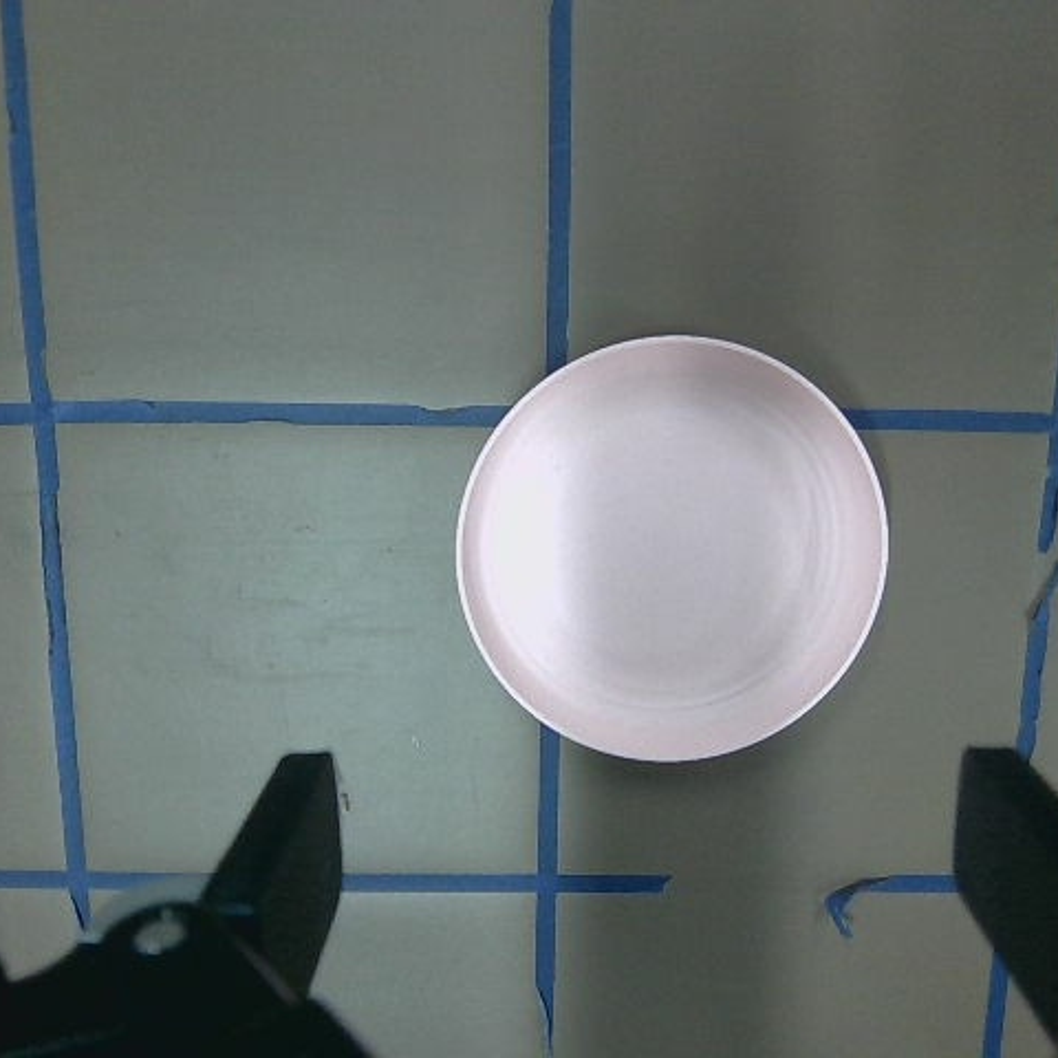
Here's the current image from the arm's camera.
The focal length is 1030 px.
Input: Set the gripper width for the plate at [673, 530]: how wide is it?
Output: I'd say 196 mm.
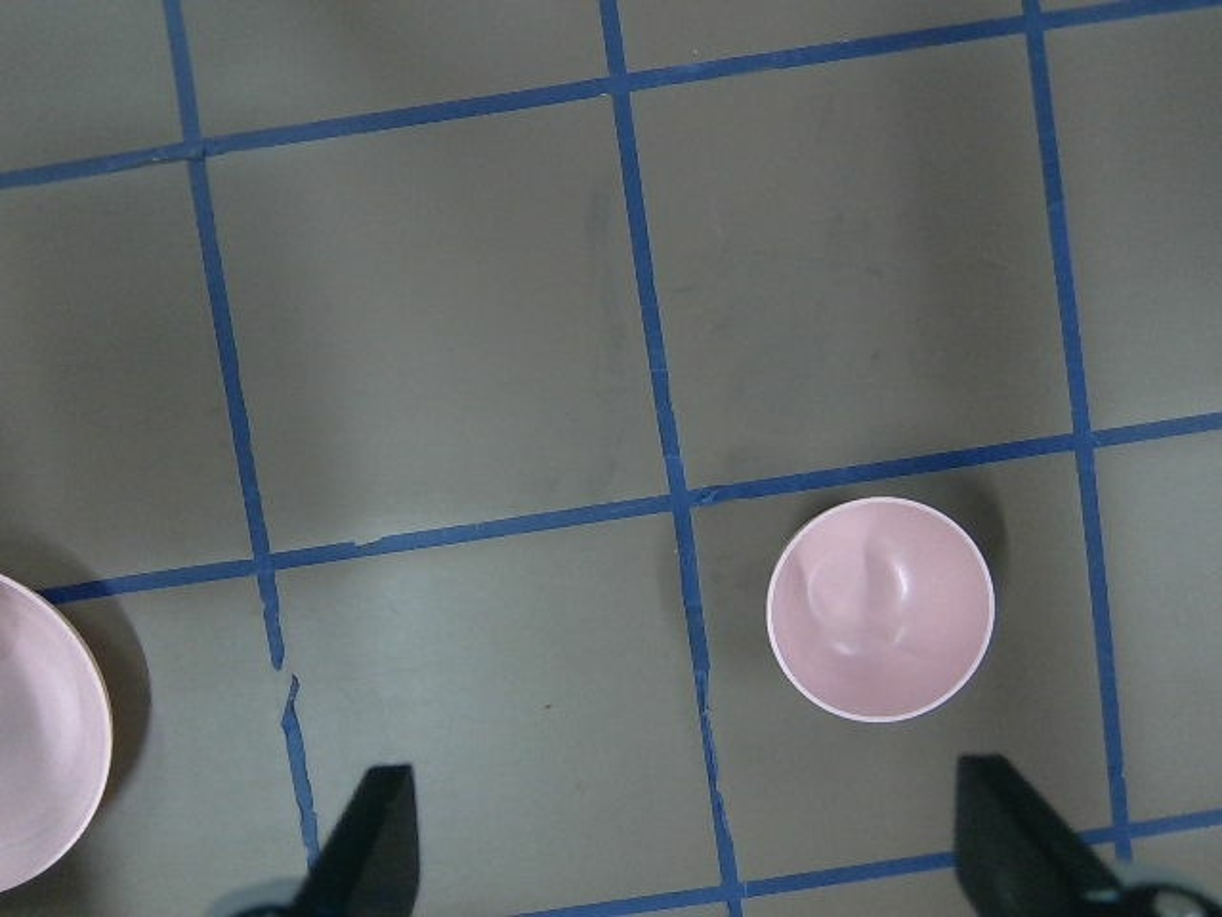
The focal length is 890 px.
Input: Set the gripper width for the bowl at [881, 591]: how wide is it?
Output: I'd say 117 mm.
